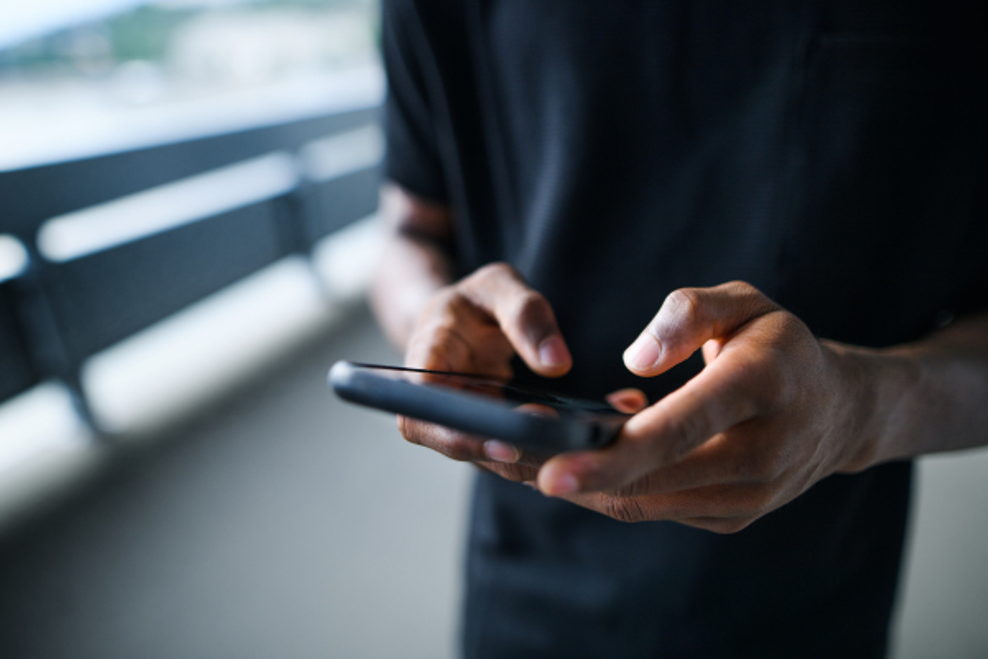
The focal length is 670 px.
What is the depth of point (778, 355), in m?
0.32
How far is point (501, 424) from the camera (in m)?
0.28
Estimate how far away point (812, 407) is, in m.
0.33
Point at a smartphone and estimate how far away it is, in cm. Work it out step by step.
Location: (481, 407)
Opposite edges: (330, 378), (619, 430)
Size in the image = sqrt((619 - 330)^2 + (430 - 378)^2) = 294 px
Physical size ≈ 13.0 cm
Depth = focal length * physical size / size in the image = 670 * 13.0 / 294 = 29.6 cm
